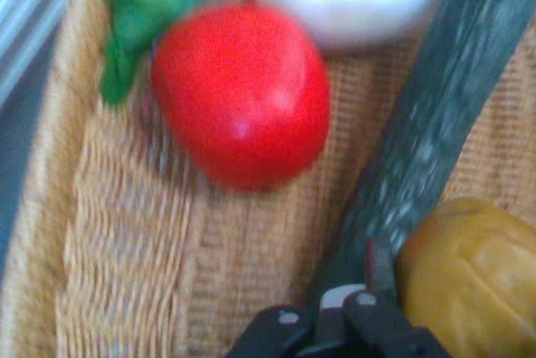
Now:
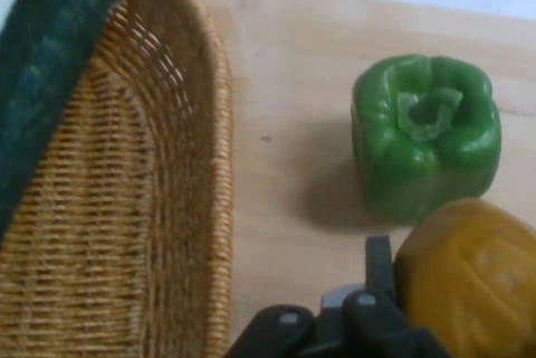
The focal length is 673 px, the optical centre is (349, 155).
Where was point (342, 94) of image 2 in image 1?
out of view
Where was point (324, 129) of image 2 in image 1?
out of view
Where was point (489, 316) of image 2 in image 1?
moved
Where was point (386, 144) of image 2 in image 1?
out of view
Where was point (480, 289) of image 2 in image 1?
moved
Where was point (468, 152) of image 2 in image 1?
out of view
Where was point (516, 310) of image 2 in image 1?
moved
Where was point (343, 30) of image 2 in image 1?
out of view
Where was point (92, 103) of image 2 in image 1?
hidden
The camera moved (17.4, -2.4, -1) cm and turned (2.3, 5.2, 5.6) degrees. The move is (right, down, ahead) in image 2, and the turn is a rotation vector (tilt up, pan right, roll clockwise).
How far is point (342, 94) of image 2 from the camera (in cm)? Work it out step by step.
Match in image 1: out of view, so can't triangulate
Depth by eye ≈ 39.3 cm
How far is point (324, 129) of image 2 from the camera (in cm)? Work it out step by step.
Match in image 1: out of view, so can't triangulate
Depth by eye ≈ 38.2 cm
